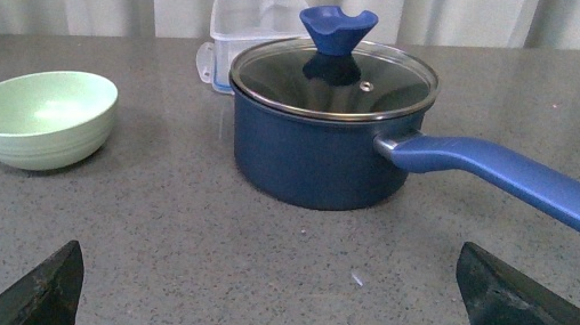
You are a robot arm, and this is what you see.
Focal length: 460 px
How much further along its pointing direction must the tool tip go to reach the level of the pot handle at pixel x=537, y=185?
about 0.122 meters
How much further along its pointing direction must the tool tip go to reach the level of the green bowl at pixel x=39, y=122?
about 0.348 meters
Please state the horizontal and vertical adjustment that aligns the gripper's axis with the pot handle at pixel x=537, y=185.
right: 0.157 meters, down: 0.065 meters
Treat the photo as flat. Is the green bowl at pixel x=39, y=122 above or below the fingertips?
above
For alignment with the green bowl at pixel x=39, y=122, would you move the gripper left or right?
left
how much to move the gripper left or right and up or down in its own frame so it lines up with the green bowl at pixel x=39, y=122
left: 0.202 meters, down: 0.141 meters
